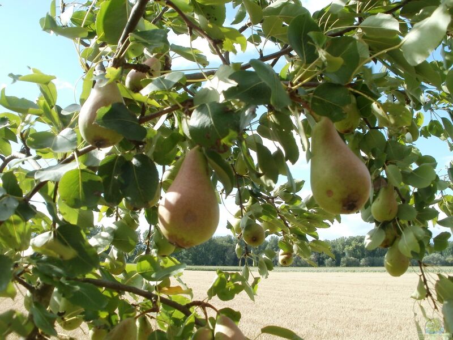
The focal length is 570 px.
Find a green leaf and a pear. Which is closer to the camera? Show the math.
Green leaf: at (139, 181), depth ≈ 61.9 cm
Pear: at (189, 204), depth ≈ 54.4 cm
Depths: 54.4 < 61.9
Closer to the camera: pear
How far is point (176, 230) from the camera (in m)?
0.54
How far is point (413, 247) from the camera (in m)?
0.73
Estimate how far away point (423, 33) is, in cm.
51.1
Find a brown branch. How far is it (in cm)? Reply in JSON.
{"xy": [139, 292], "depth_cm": 71.5}
